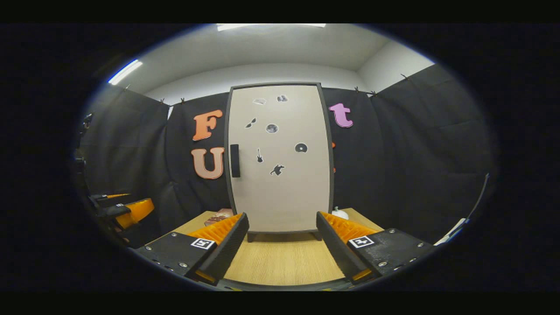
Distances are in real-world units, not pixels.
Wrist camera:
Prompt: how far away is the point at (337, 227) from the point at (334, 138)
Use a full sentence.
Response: The 3D distance between the point at (334, 138) and the point at (337, 227) comes to 1052 millimetres.

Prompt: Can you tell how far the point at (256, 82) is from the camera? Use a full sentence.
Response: The point at (256, 82) sits 1127 millimetres from the camera.

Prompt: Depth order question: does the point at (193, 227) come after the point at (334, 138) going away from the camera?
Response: No.

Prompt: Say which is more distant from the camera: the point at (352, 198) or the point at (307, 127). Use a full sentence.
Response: Checking the point at (352, 198) against the point at (307, 127), the farther from the camera turns out to be the point at (352, 198).

